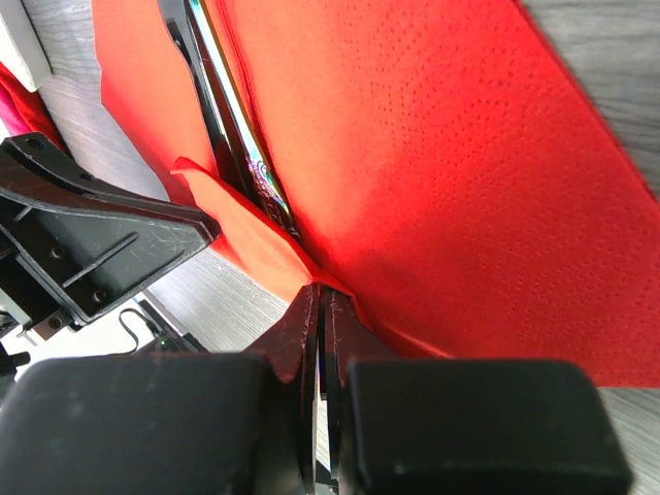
Input: The spot at pixel (612, 323) is how far from the camera (centimeters)? Round it. Just the number.
Output: 8
Input: What's the as-the-crow-flies distance from the spot at pixel (612, 323) to the spot at pixel (344, 276) (centimeters)? Round it. Just the number.
Output: 8
Input: is the spot at pixel (376, 87) more distant from the lens than the spot at pixel (344, 276)
Output: no
